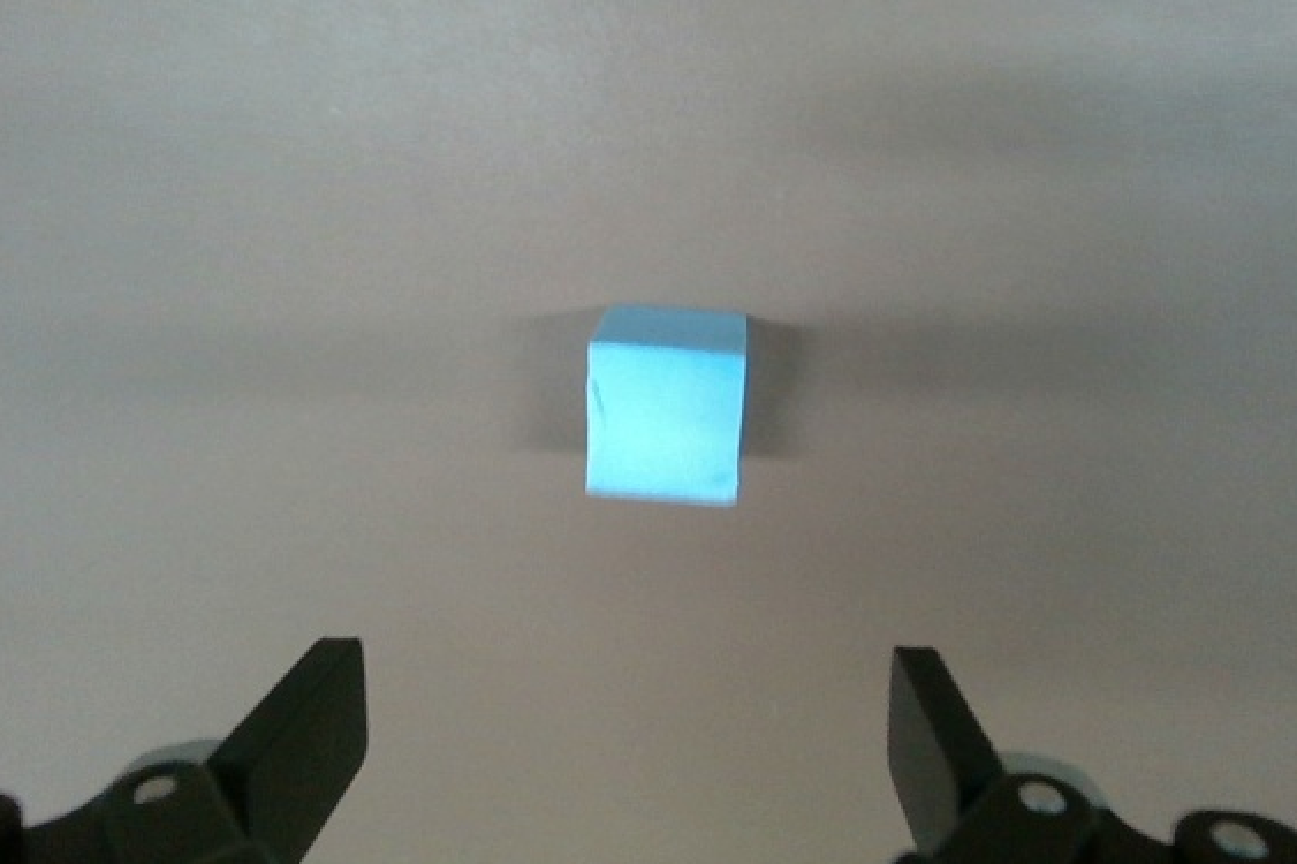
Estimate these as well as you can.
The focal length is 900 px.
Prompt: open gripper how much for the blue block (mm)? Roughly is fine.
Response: That'd be about 59 millimetres.

